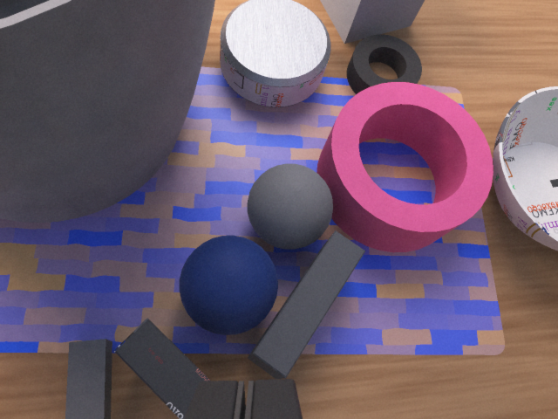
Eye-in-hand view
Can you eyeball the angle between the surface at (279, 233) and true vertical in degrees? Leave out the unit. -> 26
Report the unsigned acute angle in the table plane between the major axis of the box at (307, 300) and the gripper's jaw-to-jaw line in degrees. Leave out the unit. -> 54
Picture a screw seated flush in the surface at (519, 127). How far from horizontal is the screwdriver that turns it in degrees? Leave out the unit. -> 31
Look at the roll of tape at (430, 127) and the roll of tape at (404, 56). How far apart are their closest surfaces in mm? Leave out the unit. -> 11
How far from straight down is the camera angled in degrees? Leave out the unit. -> 22
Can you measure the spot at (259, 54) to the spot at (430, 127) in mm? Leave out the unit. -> 137
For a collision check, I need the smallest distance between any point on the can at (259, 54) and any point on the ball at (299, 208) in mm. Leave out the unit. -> 64
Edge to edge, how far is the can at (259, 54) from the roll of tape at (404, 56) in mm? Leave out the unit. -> 21
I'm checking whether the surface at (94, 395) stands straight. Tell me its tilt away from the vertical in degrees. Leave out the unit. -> 90
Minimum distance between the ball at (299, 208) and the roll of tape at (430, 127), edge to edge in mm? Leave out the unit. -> 4
